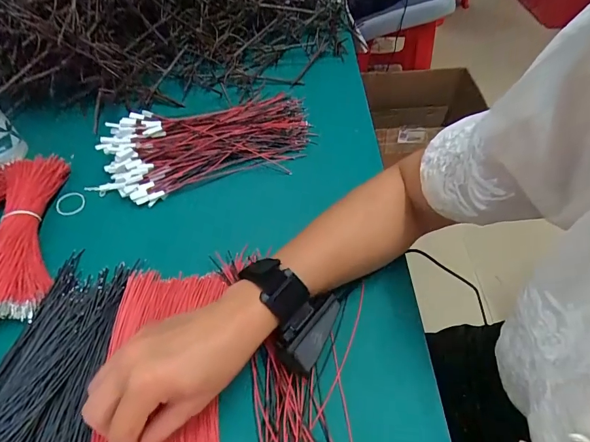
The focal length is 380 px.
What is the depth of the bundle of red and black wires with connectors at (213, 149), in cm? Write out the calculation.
Edges: (94, 148), (309, 123)
Real span ≈ 28.2 cm
Apparent span = √((309 - 94)² + (148 - 123)²) = 216 px
Depth = focal length × real span / apparent span = 380 × 28.2 / 216 = 49.6 cm
